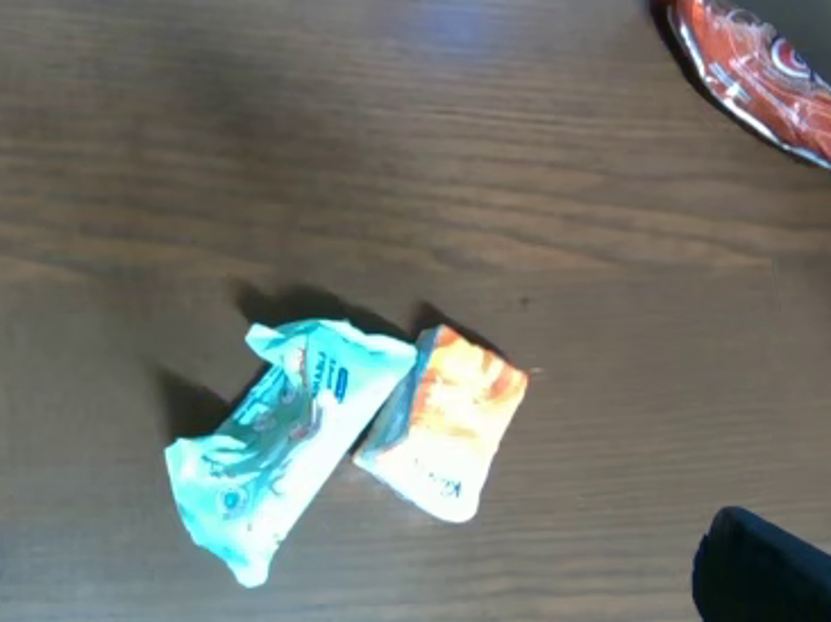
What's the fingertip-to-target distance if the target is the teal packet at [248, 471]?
Around 8.2 in

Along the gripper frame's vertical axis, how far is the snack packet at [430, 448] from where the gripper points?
Down: 5.1 in

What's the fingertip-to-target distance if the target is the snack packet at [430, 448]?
Around 9.0 in

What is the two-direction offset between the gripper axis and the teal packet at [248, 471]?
Left: 1.5 in, then down: 4.9 in

